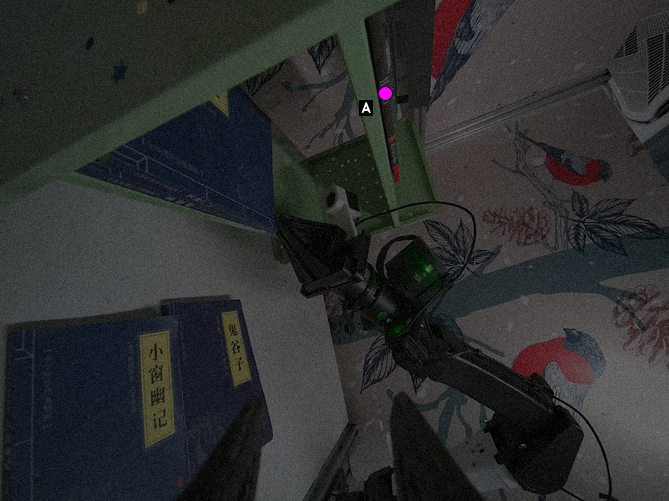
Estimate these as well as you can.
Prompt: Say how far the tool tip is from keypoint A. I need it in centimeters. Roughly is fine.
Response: My estimate: 14 centimetres.

